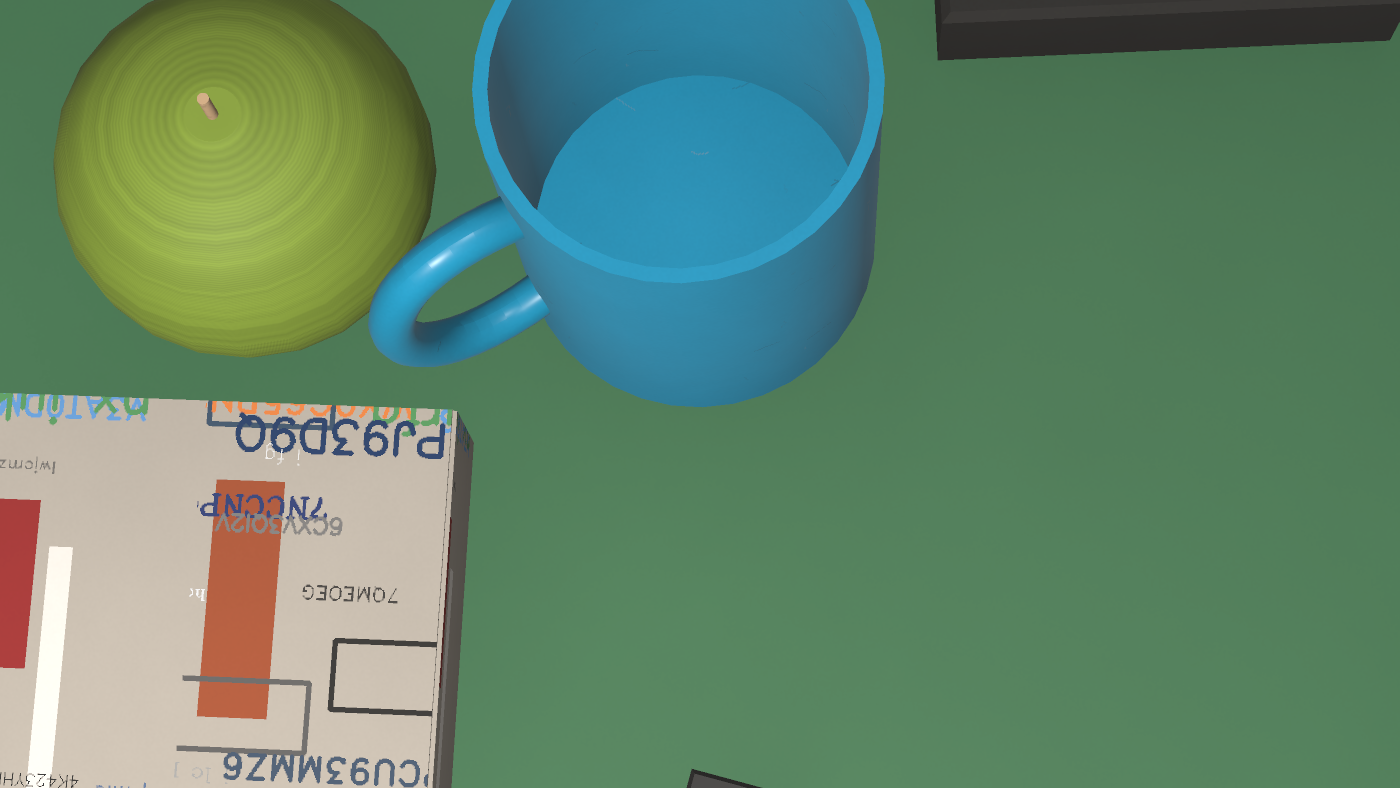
A straight line from the mug at pixel (666, 186) to the spot at (557, 298) would be 6.8 centimeters long.
A straight line from the spot at (507, 198) to the spot at (581, 302) would be 4.1 centimeters long.
A straight line from the spot at (1237, 47) to the spot at (1092, 365) would be 8.4 centimeters long.
A straight line from the spot at (359, 579) to the spot at (1119, 555) would be 17.0 centimeters long.
The range from the camera to the mug at pixel (666, 186) is 70.9 centimeters.
The spot at (507, 198) has a depth from the camera of 60.2 centimeters.
Relative to the camera, the spot at (557, 298) sits at a depth of 65.1 centimeters.
Measured from the camera, the spot at (581, 302) is 63.5 centimeters away.
